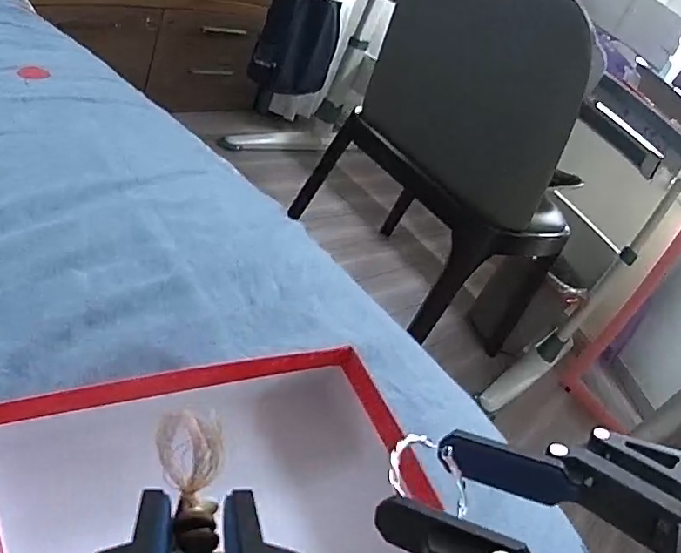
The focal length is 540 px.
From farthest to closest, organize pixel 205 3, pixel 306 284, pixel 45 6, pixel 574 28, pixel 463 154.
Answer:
1. pixel 205 3
2. pixel 45 6
3. pixel 463 154
4. pixel 574 28
5. pixel 306 284

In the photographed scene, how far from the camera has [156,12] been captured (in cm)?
139.3

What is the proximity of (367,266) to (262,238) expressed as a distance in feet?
3.295

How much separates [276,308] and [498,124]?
25.32 inches

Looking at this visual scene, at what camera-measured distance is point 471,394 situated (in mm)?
1236

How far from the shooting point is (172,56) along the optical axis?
153.5cm

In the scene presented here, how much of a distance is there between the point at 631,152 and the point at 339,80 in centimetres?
114.0

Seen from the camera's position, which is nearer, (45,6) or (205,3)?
(45,6)

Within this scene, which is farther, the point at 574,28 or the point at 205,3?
the point at 205,3

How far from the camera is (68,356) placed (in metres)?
0.261

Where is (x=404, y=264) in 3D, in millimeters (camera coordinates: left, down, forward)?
(-183, -37, 1521)

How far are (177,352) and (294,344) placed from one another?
85 millimetres

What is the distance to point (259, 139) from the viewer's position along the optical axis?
67.91 inches

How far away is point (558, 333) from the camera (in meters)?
1.428

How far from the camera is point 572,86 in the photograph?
0.750m

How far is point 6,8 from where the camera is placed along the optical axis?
0.745m

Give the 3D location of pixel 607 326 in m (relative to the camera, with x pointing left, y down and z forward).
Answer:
(-0.770, 0.105, 1.389)

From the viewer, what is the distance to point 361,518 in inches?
10.59

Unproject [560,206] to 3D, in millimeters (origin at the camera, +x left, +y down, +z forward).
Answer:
(-629, -211, 1421)

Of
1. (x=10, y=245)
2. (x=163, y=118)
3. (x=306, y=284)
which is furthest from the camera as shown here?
(x=163, y=118)

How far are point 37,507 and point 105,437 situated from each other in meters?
0.050

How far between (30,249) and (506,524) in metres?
0.362

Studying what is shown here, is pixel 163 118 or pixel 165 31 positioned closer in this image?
pixel 163 118
